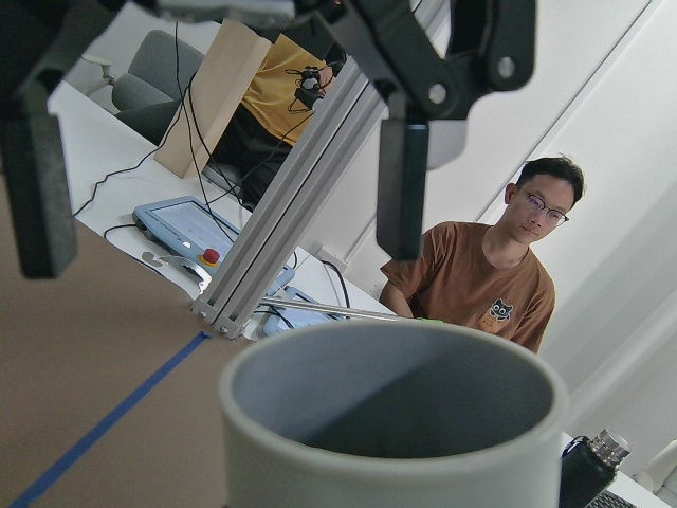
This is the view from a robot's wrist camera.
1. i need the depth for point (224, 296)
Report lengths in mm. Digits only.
588
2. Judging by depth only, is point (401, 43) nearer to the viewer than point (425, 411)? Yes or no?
yes
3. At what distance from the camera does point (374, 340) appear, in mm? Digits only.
151
